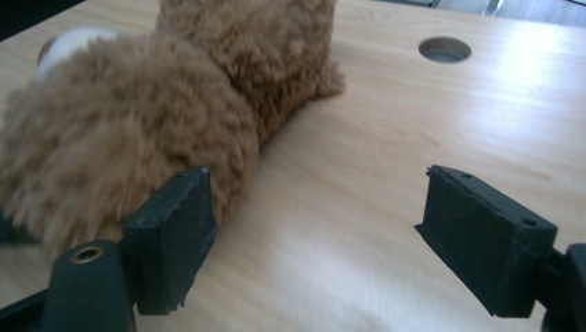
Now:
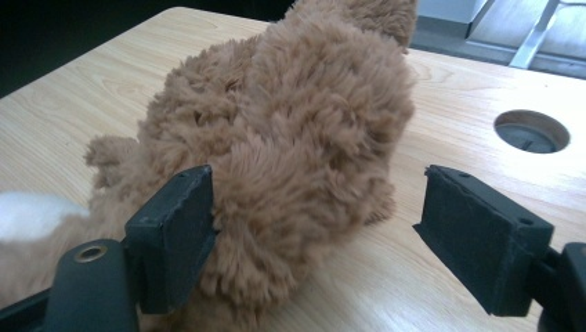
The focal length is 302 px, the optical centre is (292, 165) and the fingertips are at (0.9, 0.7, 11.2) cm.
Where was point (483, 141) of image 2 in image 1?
[408, 58]
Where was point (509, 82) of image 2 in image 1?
[432, 19]
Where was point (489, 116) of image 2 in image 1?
[415, 42]
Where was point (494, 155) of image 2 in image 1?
[416, 67]
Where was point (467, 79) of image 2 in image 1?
[401, 18]
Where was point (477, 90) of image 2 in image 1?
[407, 25]
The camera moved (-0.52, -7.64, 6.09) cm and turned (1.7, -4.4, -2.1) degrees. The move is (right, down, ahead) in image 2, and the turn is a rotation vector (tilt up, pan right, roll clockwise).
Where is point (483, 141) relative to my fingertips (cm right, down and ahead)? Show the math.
Same point in image 1: (408, 58)
Lens distortion: small
Without the rotation = (408, 58) rotated by (-1.7, 4.4, 2.1) degrees = (438, 69)
Disparity in y = 69 - 141 = -72 px
Pixels from centre = 69 - 165 = -96 px
Depth = (focal length × move down - pixels from centre × move ahead) / disparity = (302 × (-7.64) - (-96) × 6.09) / (-72) = (-2307.28 - (-584.64)) / (-72) = -1722.64 / (-72) = 23.9 cm
Right of the camera ≈ 15.3 cm
Down from the camera ≈ -1.9 cm
From the fingertips = (right, down, depth) - fingertips = (15.3, -1.9, 23.9) - (0.9, 0.7, 11.2) = (14.4, -2.6, 12.7) cm
Would the fingertips close on that exact spot? no
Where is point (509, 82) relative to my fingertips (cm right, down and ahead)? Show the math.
Same point in image 1: (432, 19)
Lens distortion: small
Without the rotation = (432, 19) rotated by (-1.7, 4.4, 2.1) degrees = (464, 30)
Disparity in y = 30 - 82 = -52 px
Pixels from centre = 30 - 165 = -135 px
Depth = (focal length × move down - pixels from centre × move ahead) / disparity = (302 × (-7.64) - (-135) × 6.09) / (-52) = (-2307.28 - (-822.15)) / (-52) = -1485.13 / (-52) = 28.6 cm
Right of the camera ≈ 20.8 cm
Down from the camera ≈ -8.0 cm
From the fingertips = (right, down, depth) - fingertips = (20.8, -8.0, 28.6) - (0.9, 0.7, 11.2) = (19.9, -8.7, 17.4) cm
Would the fingertips close on that exact spot? no
